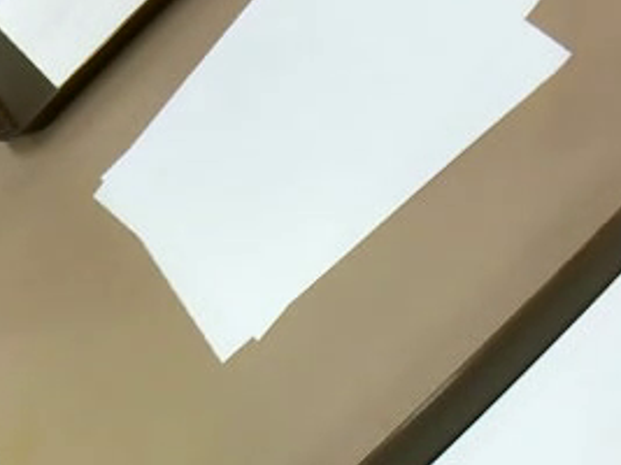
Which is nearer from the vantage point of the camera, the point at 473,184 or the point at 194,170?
the point at 473,184

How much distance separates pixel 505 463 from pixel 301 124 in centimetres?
27.6

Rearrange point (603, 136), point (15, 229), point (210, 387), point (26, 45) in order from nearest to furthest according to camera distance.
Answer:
point (603, 136), point (210, 387), point (15, 229), point (26, 45)

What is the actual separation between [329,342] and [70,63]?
385 mm

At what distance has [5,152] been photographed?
71.9cm

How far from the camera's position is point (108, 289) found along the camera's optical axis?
23.27 inches

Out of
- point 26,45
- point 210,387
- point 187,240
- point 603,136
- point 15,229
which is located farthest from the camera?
point 26,45

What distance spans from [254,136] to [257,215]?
6.6 cm

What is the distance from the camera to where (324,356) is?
49.2 centimetres

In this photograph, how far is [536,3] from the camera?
1.774ft

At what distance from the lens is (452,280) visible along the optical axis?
0.479 metres

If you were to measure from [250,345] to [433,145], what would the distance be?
6.72 inches

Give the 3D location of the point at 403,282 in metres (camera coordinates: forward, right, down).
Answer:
(0.492, 0.055, 0.029)

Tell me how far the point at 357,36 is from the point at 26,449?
0.379m

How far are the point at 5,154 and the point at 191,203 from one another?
23.2cm

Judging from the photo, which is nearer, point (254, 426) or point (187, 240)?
point (254, 426)

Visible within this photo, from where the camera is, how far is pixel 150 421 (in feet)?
1.722

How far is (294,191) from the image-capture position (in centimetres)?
55.5

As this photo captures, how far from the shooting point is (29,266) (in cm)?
64.1

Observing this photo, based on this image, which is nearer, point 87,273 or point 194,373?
point 194,373

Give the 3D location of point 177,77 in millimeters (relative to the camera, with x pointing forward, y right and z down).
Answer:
(657, -104, -124)

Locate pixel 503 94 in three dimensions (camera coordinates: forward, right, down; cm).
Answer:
(52.0, 12.2, -8.9)

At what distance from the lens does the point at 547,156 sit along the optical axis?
19.21 inches
